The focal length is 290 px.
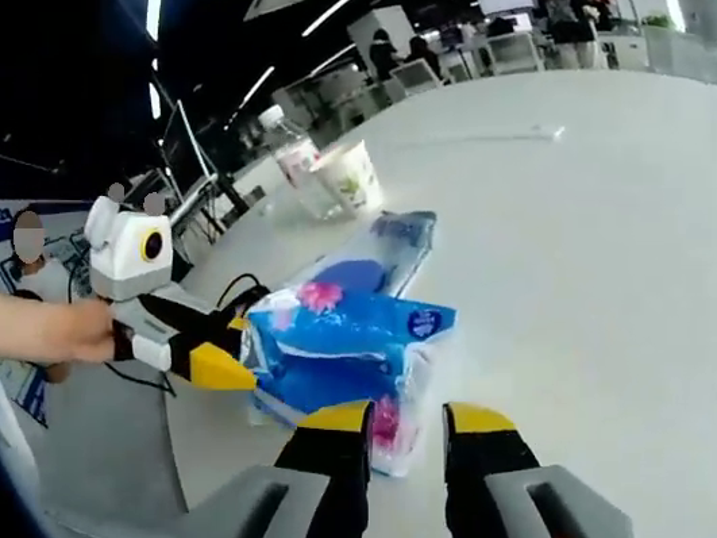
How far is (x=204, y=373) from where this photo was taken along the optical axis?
5.91 inches

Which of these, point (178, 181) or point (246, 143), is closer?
point (178, 181)

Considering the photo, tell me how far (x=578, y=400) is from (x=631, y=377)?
0.104 ft

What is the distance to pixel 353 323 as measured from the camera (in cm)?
17.4

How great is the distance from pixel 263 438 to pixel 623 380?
0.23 m

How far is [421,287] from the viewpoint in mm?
207

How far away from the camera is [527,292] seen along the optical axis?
6.07 inches

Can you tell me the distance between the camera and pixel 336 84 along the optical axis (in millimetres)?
4402

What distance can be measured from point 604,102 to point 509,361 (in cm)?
49.0

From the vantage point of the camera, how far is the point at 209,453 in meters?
0.19

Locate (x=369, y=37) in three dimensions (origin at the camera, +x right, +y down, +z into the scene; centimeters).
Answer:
(-0.3, -404.8, 378.4)

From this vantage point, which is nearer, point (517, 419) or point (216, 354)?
point (517, 419)

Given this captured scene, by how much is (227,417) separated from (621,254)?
337 millimetres

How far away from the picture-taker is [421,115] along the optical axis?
0.63 meters

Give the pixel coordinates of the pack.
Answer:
(343, 339)

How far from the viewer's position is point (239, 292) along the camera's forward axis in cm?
38.6

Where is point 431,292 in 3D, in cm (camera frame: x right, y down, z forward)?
(5.2, 1.7, 19.9)

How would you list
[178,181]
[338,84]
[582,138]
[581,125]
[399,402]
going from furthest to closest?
[338,84] → [178,181] → [581,125] → [582,138] → [399,402]

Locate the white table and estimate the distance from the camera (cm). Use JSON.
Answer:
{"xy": [627, 260], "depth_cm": 12.2}
